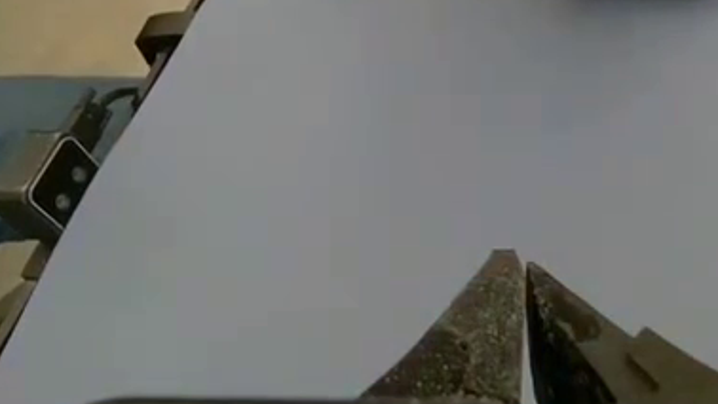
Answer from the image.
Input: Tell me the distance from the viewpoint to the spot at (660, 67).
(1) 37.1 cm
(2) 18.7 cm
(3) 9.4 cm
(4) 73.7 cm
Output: 1
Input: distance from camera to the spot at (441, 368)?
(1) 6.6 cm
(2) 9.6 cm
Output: 1
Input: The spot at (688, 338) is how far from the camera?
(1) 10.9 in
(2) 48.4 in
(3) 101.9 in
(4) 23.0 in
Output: 1
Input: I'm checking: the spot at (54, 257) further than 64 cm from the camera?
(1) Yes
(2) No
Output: 2
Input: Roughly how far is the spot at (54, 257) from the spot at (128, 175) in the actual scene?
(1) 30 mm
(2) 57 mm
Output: 2
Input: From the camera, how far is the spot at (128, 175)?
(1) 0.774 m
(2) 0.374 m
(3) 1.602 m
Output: 2
